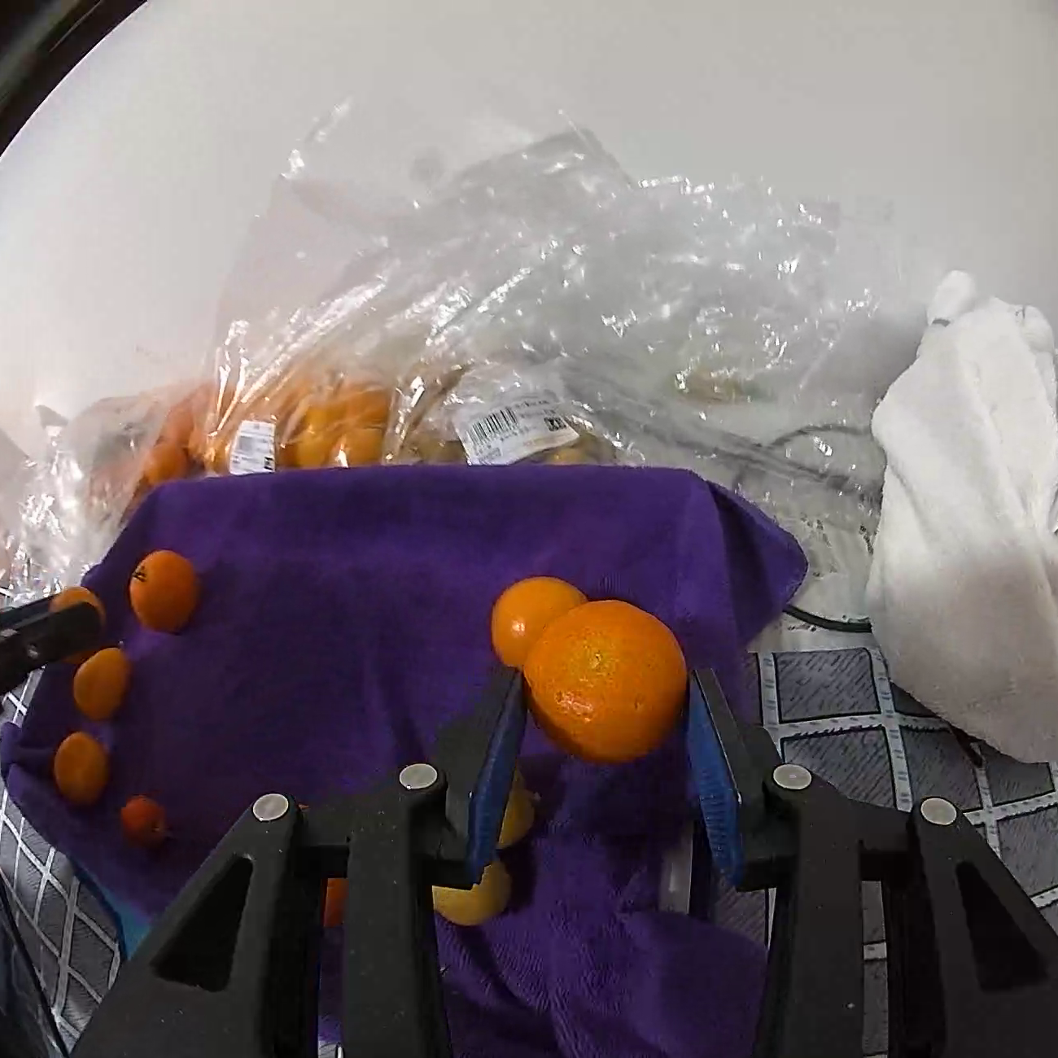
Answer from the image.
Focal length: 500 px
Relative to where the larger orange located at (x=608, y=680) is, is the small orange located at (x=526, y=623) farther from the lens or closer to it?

farther

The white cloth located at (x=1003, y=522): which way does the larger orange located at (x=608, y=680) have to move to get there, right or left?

right

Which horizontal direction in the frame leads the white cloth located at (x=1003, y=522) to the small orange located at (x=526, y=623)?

left

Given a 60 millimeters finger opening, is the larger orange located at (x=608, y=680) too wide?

No.

